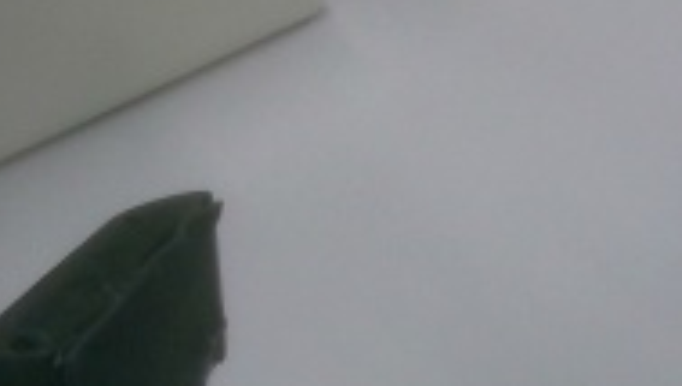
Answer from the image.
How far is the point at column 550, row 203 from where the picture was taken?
About 11.3 inches
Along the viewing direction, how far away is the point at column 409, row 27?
About 15.6 inches
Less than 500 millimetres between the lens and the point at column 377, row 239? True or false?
True
